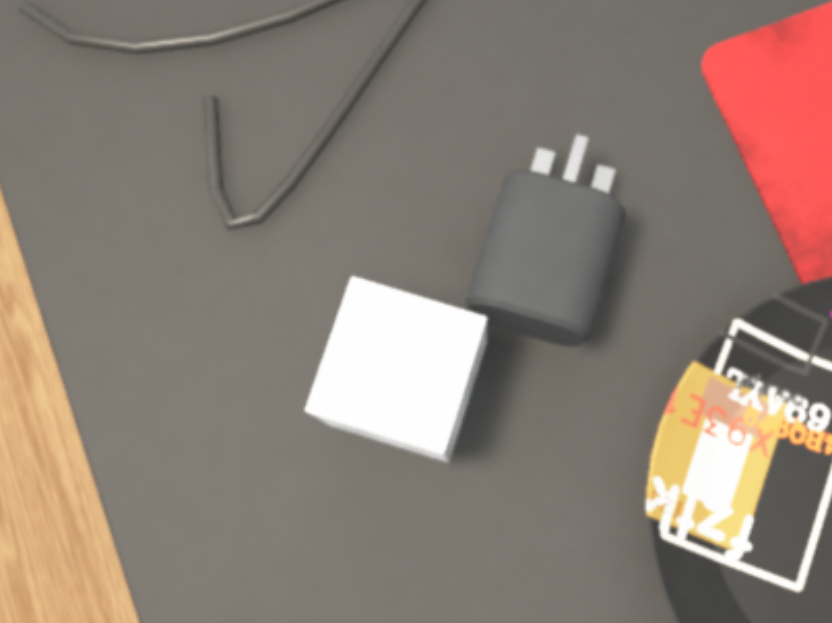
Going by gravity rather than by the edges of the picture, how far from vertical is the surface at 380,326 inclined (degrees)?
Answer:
90 deg.
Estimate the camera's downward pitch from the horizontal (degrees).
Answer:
76 deg.
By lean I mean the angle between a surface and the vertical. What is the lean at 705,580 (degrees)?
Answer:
64 deg.
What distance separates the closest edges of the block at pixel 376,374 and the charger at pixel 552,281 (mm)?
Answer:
7 mm.
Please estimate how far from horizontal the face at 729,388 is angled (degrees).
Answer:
26 deg.
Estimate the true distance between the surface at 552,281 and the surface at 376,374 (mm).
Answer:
63 mm.
